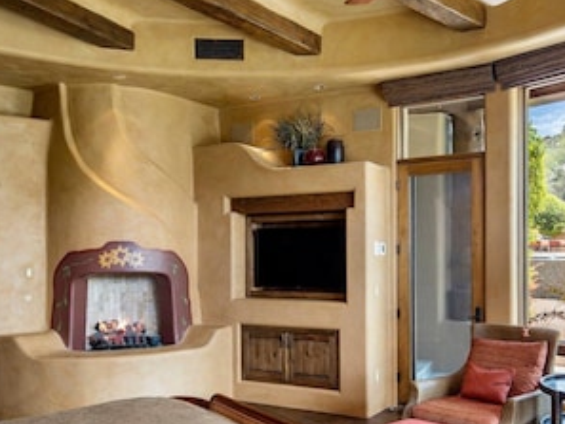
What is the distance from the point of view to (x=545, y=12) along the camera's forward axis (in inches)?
163

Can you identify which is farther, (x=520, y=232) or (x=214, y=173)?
(x=214, y=173)

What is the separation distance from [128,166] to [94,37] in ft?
3.86

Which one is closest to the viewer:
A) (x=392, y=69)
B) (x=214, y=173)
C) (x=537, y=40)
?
(x=537, y=40)

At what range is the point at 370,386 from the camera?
504 cm

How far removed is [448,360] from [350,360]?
87 cm

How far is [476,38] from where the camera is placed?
462 centimetres

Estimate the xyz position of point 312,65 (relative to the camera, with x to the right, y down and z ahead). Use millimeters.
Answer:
(302, -1278, 5322)

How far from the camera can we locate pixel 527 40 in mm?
4272

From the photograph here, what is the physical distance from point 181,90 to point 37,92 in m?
1.35

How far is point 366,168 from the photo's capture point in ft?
16.9

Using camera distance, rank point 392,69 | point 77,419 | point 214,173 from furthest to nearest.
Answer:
point 214,173, point 392,69, point 77,419

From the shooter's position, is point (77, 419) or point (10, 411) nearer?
point (77, 419)

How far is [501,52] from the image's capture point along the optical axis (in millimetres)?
4548

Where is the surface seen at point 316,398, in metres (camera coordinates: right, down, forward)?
(0.33, 1.73, 5.31)

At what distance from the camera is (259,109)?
20.7 ft

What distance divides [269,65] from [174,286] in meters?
2.30

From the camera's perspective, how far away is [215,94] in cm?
606

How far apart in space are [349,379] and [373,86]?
8.92ft

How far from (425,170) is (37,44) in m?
3.35

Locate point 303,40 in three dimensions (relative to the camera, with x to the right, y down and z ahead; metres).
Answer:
(0.21, -1.45, 5.19)

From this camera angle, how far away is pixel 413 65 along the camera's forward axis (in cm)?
495

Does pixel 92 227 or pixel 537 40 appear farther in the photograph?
pixel 92 227
